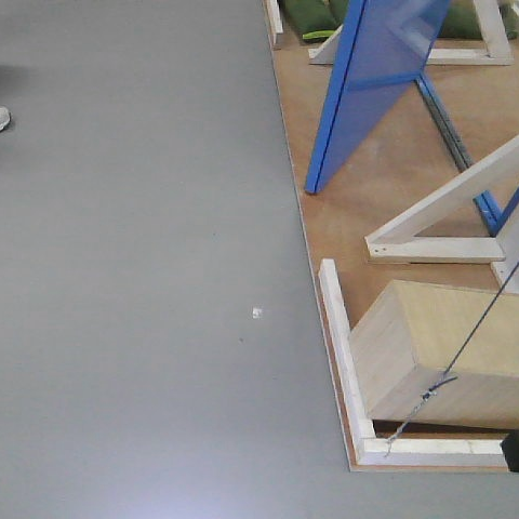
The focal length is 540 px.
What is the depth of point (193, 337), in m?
1.492
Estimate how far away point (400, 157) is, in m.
1.977
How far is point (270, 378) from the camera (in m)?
1.410
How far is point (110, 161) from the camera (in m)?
1.968
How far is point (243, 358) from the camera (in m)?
1.441
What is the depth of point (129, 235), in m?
1.750
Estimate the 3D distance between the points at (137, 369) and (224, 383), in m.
0.231
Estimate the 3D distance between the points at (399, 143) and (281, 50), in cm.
76.2
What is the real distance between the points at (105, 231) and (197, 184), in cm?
38.0
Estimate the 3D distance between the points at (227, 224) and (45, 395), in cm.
78.4
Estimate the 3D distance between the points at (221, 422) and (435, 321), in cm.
55.2
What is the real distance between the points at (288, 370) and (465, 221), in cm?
82.5
